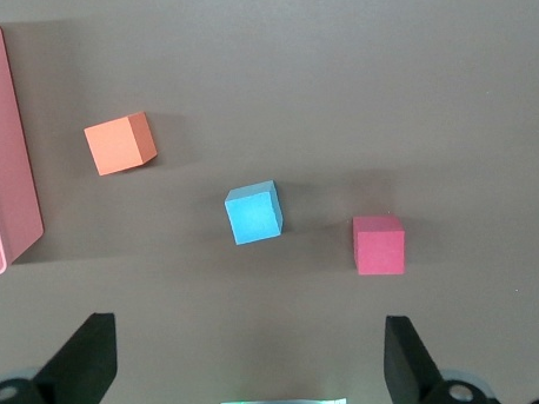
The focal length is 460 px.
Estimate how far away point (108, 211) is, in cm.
64.8
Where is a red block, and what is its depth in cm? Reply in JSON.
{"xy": [378, 236], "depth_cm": 57.4}
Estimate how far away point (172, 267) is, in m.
0.661
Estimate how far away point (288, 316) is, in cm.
66.9
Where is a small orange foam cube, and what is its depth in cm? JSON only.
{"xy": [121, 145], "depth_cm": 56.4}
